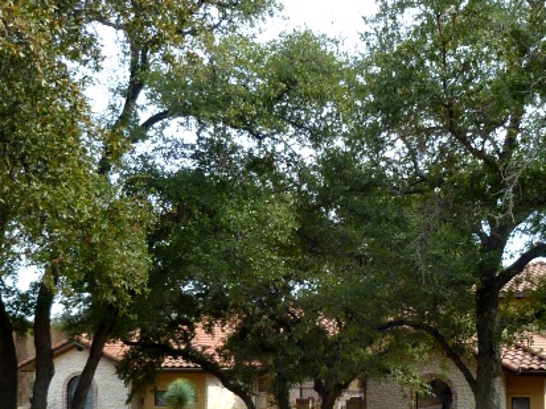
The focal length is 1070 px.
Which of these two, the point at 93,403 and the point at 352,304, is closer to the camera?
the point at 352,304

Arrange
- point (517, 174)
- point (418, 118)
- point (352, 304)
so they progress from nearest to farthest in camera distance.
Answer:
point (517, 174), point (418, 118), point (352, 304)

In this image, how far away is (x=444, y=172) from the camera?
2025cm

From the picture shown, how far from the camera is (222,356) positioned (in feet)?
91.6

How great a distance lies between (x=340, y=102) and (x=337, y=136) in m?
1.02

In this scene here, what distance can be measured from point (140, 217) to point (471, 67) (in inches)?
254

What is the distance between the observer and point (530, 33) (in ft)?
52.1

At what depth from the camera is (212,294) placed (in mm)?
22722

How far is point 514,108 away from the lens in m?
16.8

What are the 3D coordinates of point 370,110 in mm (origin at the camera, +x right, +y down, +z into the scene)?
(1817, -1739, 19847)

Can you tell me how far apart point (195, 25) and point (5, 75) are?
4.72 metres

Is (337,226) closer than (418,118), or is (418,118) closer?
(418,118)

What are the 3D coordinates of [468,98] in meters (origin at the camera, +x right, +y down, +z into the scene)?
(3.32, -1.80, 18.11)

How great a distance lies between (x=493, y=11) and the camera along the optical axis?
705 inches

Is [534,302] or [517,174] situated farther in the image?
[534,302]

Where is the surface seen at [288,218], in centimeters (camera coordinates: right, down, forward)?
(31, 27, 2020)

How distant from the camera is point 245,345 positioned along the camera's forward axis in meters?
25.9

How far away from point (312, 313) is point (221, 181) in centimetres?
461

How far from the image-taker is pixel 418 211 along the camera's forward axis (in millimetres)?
20020

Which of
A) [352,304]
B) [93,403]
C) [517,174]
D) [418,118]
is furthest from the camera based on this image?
[93,403]

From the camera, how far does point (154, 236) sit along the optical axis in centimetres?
2063

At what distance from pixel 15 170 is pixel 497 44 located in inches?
321

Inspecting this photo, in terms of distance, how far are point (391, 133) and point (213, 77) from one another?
3.46 meters
